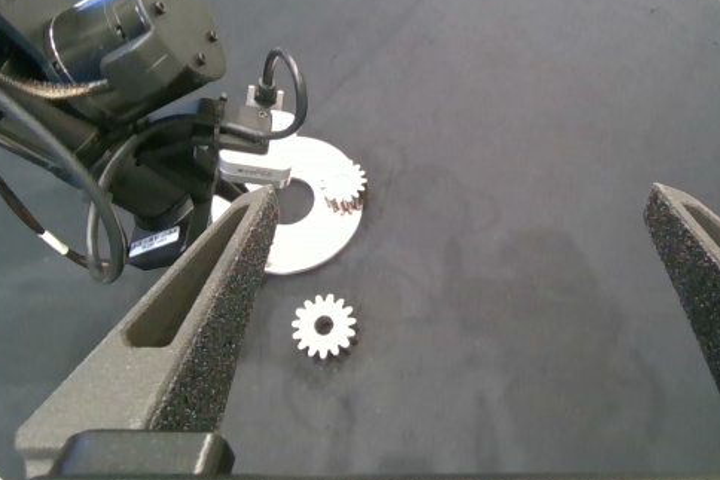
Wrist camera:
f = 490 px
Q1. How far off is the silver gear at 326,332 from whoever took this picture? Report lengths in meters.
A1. Around 0.409 m

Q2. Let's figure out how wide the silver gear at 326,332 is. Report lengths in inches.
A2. Around 2.0 in

